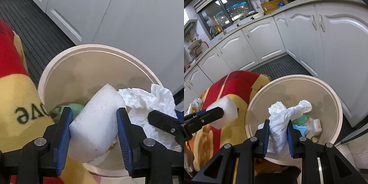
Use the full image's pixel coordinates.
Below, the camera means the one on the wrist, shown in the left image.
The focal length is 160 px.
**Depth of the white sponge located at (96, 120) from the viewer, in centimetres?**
I'd say 11.0 centimetres.

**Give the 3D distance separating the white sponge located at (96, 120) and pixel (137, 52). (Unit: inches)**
My estimate is 21.9 inches.

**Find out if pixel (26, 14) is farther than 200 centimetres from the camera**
no

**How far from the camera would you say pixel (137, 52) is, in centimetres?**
Somewhere near 60.6 centimetres.

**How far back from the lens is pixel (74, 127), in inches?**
Its depth is about 4.1 inches.

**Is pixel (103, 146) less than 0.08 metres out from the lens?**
no

